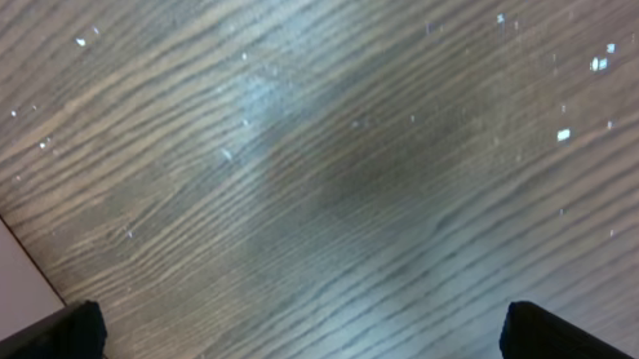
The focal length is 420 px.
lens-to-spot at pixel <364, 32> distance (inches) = 8.5
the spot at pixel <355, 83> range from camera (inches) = 8.7
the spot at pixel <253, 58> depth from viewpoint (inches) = 8.6
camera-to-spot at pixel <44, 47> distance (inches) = 8.7
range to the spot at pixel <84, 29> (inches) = 8.5
